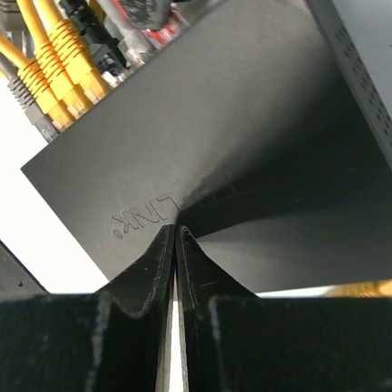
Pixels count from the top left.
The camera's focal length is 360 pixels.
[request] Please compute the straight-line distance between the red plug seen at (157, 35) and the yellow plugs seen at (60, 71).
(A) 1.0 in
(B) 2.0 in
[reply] B
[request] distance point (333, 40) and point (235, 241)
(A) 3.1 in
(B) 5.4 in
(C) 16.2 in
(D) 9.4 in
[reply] A
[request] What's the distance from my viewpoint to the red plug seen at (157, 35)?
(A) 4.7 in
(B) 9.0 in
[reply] A
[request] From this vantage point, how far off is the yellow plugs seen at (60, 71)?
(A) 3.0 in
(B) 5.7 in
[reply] B
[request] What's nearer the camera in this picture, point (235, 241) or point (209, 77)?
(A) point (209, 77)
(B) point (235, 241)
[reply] A
